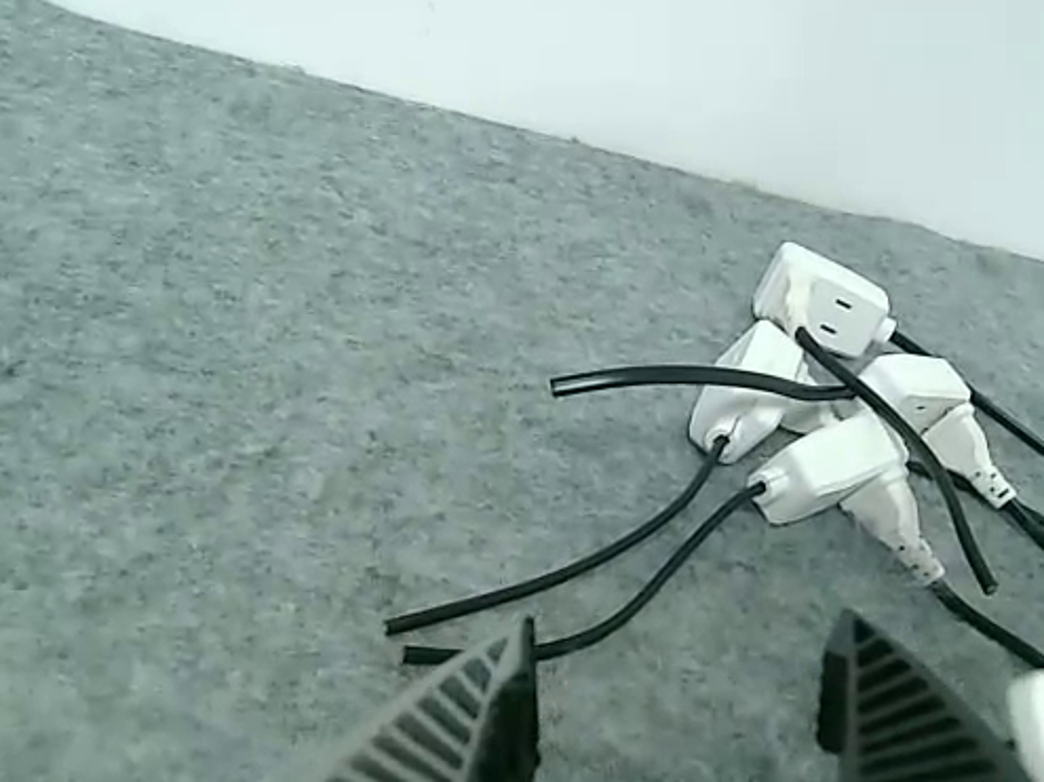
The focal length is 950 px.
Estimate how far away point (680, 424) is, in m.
0.331
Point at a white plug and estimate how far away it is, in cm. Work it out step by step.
Pixel: (806, 291)
Endpoints: (765, 276), (887, 337)
Size in pixels = √((887 − 765)² + (337 − 276)²) = 136 px
True size ≈ 5.9 cm
Depth = focal length × true size ÷ size in pixels = 950 × 5.9 ÷ 136 = 41.2 cm
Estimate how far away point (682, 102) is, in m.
0.449
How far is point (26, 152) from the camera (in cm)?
30.7
